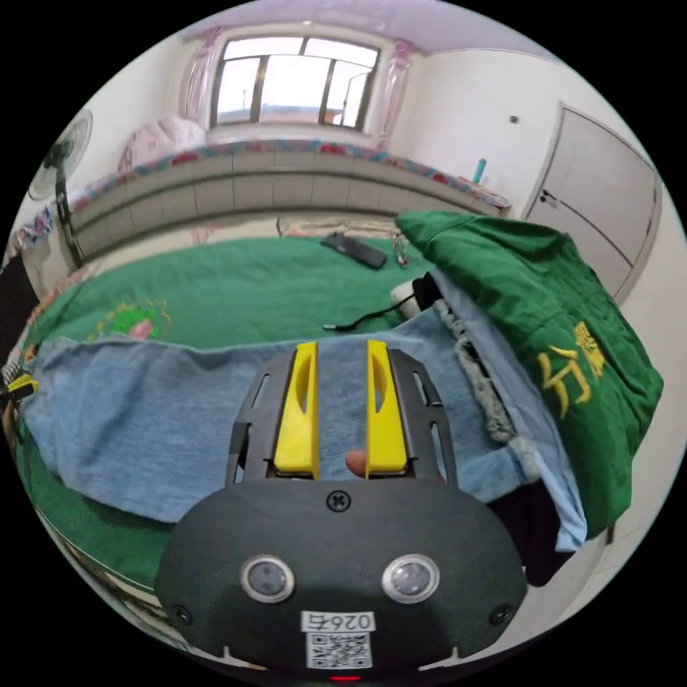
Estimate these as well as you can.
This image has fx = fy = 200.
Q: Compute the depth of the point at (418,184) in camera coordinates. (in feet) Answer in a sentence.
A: The camera sees the point at (418,184) at a depth of 4.3ft.
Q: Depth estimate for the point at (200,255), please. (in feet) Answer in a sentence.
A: The camera is separated from the point at (200,255) by 1.7ft.
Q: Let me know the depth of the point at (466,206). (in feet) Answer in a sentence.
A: The distance between the camera and the point at (466,206) comes out to 5.2ft.
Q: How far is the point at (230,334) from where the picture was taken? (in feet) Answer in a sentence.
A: In camera coordinates, the point at (230,334) has a depth of 1.2ft.
